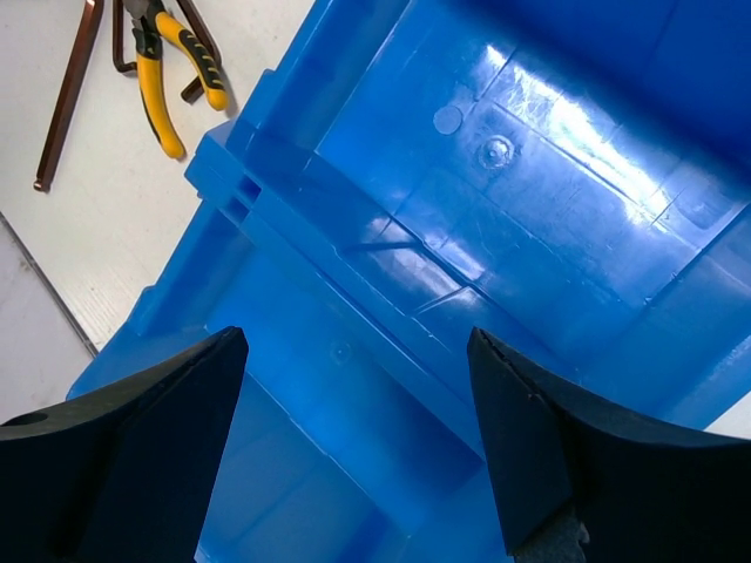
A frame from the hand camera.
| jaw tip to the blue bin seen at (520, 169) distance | 152 millimetres |
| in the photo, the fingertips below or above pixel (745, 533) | above |
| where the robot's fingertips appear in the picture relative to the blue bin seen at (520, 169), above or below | below |
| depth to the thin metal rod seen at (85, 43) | 354 millimetres |
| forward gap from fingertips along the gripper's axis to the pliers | 259 millimetres |
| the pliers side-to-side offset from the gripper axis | 148 millimetres left |
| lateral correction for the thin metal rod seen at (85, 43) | 222 millimetres left |
